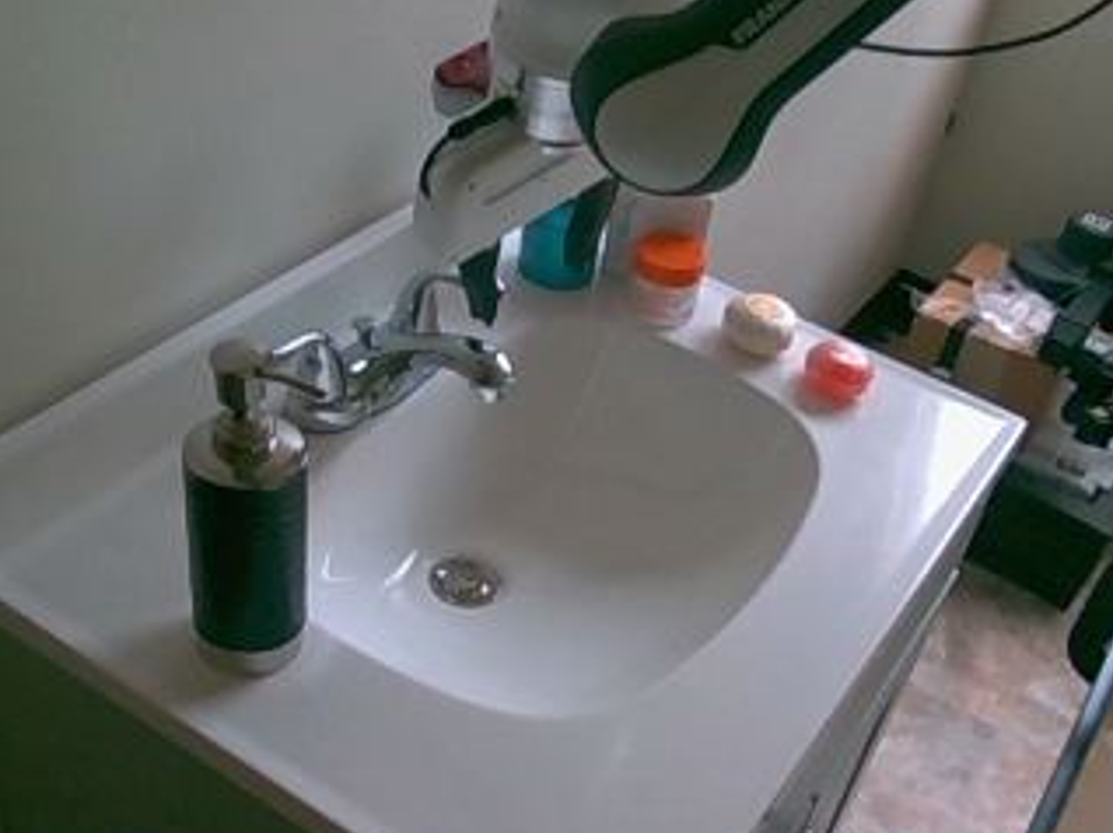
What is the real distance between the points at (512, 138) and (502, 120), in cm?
1.2
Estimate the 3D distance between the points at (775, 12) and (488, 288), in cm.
34.7
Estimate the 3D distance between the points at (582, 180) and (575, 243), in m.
0.091
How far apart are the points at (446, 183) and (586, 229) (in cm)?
17.7
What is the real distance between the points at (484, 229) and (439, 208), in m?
0.041
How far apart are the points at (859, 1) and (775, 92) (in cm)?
5.8
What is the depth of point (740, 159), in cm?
69.0
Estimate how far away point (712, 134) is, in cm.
67.5
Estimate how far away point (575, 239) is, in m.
0.989
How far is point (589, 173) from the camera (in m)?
0.903
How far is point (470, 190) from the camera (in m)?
0.824
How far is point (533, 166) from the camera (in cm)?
85.7
